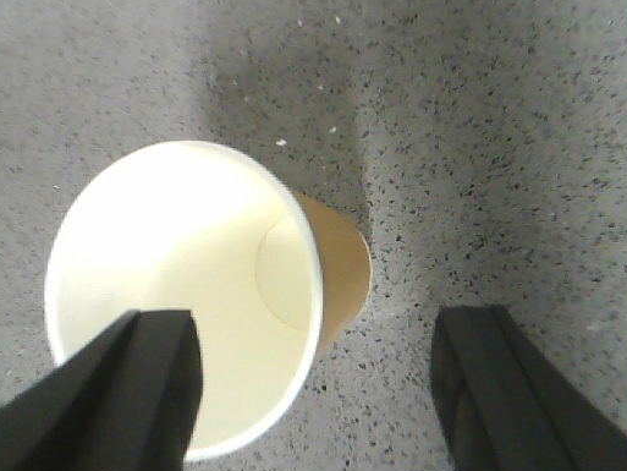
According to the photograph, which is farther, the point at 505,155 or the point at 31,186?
the point at 31,186

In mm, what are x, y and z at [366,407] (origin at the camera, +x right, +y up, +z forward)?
(25, -81, 290)

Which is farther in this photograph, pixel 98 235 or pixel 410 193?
pixel 410 193

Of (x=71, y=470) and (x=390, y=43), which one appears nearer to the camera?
(x=71, y=470)

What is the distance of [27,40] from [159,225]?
220 mm

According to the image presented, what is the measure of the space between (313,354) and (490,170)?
0.149 m

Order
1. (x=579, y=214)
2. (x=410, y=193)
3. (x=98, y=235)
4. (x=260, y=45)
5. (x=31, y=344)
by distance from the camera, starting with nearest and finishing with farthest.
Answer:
1. (x=98, y=235)
2. (x=579, y=214)
3. (x=410, y=193)
4. (x=260, y=45)
5. (x=31, y=344)

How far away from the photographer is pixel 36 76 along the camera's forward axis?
36.6 cm

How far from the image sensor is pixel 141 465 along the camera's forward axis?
0.240 ft

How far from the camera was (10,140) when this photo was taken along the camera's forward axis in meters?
0.370

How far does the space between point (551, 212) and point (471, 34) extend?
0.295ft

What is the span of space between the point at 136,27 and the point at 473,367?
1.022 ft

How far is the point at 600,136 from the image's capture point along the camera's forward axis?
25.9cm

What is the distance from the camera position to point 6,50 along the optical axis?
37.4 centimetres

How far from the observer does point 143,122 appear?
0.337m

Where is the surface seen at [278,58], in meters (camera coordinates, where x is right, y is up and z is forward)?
(-0.019, 0.093, 0.311)

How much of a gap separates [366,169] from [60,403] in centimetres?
22.8

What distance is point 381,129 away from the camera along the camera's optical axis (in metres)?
0.290

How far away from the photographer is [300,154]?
0.304 metres

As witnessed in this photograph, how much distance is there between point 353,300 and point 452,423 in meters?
0.140

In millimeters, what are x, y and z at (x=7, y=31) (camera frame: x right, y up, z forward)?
(-193, 129, 375)

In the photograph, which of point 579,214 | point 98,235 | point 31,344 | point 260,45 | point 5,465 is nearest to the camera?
point 5,465

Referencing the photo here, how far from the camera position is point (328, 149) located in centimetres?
29.9
